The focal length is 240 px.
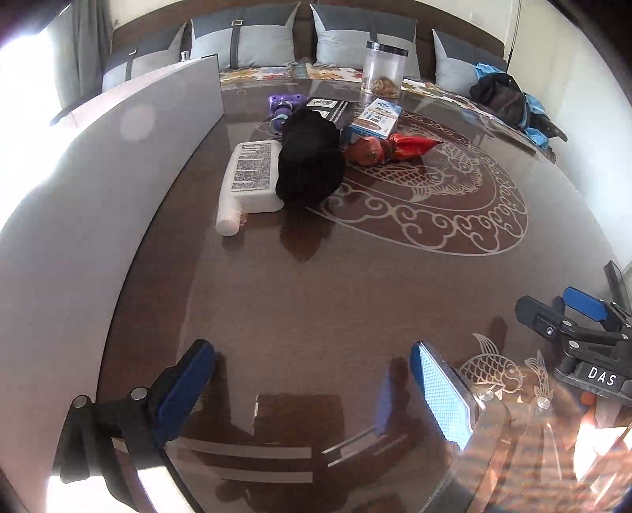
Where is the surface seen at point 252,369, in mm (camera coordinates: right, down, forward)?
(-29, 48, 114)

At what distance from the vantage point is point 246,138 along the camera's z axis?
0.241 m

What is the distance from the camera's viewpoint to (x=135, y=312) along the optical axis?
0.411 feet

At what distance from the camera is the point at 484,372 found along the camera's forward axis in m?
0.112

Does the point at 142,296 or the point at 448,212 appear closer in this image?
the point at 142,296

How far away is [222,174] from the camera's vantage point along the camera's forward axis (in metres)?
0.200

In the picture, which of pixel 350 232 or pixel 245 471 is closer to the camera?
pixel 245 471

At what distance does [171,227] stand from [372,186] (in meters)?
0.169

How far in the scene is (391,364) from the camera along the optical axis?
0.385 feet

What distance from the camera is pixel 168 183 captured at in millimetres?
184

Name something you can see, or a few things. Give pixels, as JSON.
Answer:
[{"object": "tall grey board", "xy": [99, 166]}]

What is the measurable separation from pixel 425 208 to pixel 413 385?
0.143 meters

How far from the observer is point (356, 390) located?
4.34 inches

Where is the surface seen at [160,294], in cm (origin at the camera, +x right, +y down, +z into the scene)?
(-9.5, 1.3, 13.3)

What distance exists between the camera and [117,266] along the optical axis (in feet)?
0.412

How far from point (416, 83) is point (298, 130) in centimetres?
121.5

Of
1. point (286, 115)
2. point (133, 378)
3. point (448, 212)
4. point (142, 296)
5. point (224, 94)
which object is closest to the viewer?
point (133, 378)

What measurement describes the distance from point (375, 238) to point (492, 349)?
0.371 ft
